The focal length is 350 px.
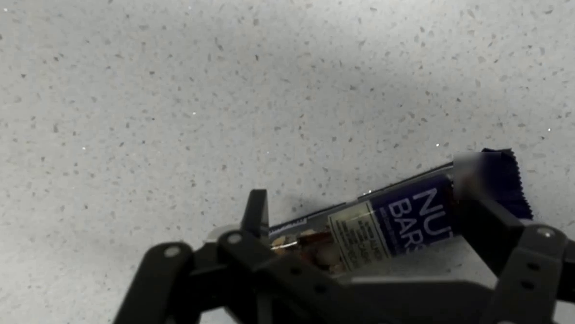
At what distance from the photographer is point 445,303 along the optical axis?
0.280 ft

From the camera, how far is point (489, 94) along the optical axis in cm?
17.4

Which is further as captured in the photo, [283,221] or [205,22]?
[283,221]

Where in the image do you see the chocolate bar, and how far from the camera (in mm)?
(395, 213), 174 mm

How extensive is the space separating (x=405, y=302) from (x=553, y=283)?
34mm

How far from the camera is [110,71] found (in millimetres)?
188

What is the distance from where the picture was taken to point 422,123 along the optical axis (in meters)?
0.180

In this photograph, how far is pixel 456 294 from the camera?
0.088 m

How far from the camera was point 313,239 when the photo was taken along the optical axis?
0.183 m

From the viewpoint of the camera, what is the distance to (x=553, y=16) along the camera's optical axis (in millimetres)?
163

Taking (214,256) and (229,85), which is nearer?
(214,256)

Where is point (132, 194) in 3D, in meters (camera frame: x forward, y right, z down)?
(0.204, -0.088, 0.019)

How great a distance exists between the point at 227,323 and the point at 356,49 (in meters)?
0.177

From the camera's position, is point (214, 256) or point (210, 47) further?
point (210, 47)

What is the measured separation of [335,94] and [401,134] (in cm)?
4.0

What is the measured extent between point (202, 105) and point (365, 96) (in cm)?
8.6

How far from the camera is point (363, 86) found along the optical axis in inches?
7.02

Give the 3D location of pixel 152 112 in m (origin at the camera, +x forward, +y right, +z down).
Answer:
(0.191, -0.072, -0.026)

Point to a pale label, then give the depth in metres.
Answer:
(358,234), 0.177 metres
